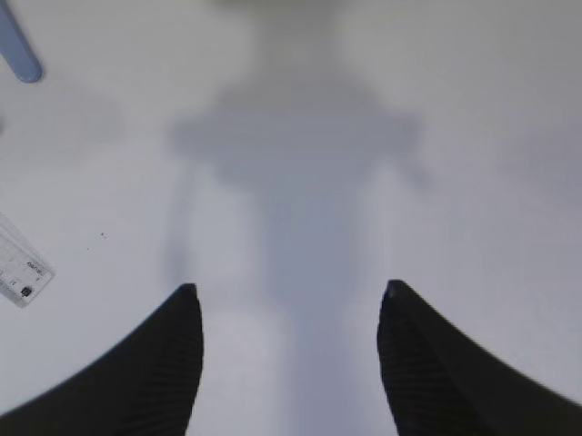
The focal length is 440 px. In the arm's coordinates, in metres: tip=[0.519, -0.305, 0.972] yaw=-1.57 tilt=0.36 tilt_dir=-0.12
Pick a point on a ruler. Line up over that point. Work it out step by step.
Ruler: at (25, 274)
Spot straight below the gripper: (271, 221)
Error right in the image ~ -0.159 m
Error up in the image ~ -0.032 m
Image right, in the arm's axes = (cos(yaw), sin(yaw)) = (cos(-1.57), sin(-1.57)) = (0.001, -1.000)
Image up, in the arm's axes = (-sin(yaw), cos(yaw)) = (1.000, 0.001)
Move = error right * image right + error up * image up = -0.159 * (0.001, -1.000) + (-0.032) * (1.000, 0.001) = (-0.032, 0.159) m
Goal = tip + move = (0.519, -0.305) + (-0.032, 0.159) = (0.487, -0.146) m
Distance to move = sqrt((-0.032)**2 + 0.159**2) = 0.162 m
Lined up before moving (within 0.02 m)? 0.162 >= 0.02, so no
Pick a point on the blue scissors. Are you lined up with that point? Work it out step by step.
Blue scissors: at (16, 52)
Spot straight below the gripper: (271, 221)
Error right in the image ~ -0.162 m
Error up in the image ~ 0.111 m
Image right, in the arm's axes = (cos(yaw), sin(yaw)) = (cos(-1.57), sin(-1.57)) = (0.001, -1.000)
Image up, in the arm's axes = (-sin(yaw), cos(yaw)) = (1.000, 0.001)
Move = error right * image right + error up * image up = -0.162 * (0.001, -1.000) + 0.111 * (1.000, 0.001) = (0.111, 0.162) m
Goal = tip + move = (0.519, -0.305) + (0.111, 0.162) = (0.630, -0.143) m
Distance to move = sqrt(0.111**2 + 0.162**2) = 0.196 m
Lined up (within 0.02 m)? 0.196 >= 0.02, so no
